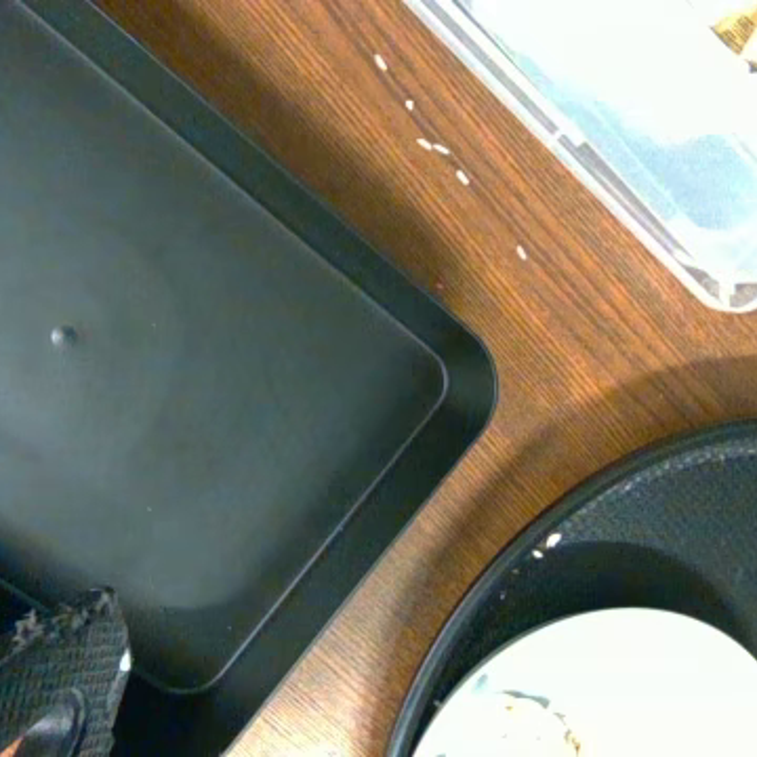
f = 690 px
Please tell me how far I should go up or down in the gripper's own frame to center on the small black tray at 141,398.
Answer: Down 0.046 m.
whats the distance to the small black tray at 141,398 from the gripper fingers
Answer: About 0.200 m.
